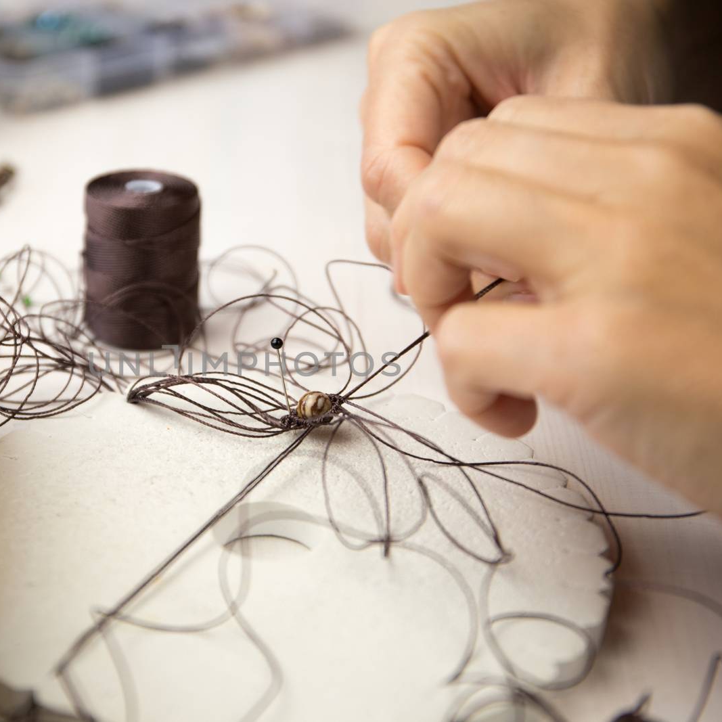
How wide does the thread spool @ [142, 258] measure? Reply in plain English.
The breadth of the thread spool @ [142, 258] is about 3.9cm.
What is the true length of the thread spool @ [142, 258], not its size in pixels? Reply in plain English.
At full length, the thread spool @ [142, 258] measures close to 6.1cm.
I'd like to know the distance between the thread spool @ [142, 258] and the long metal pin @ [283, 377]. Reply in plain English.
Measured in 3D, the distance from the thread spool @ [142, 258] to the long metal pin @ [283, 377] is 6.7cm.
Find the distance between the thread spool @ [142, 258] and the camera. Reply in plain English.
The distance from the camera to the thread spool @ [142, 258] is 48.3cm.
